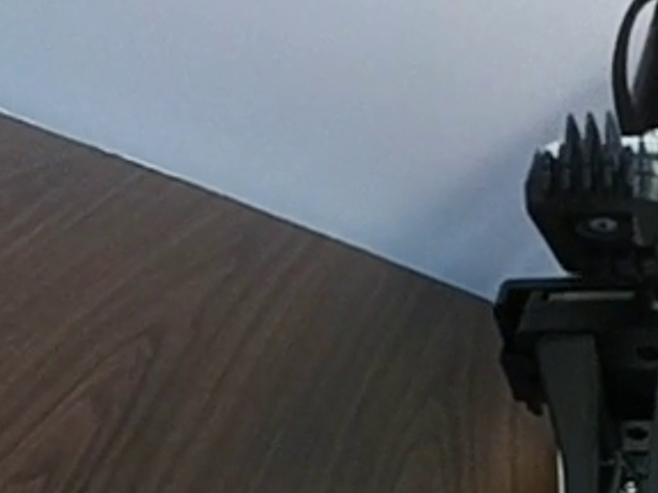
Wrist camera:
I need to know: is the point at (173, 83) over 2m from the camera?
no
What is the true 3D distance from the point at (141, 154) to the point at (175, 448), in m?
0.443
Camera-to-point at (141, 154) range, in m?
0.776
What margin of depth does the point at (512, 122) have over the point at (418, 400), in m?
0.168
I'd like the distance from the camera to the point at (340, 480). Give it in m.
0.410
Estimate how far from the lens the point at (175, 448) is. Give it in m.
0.395
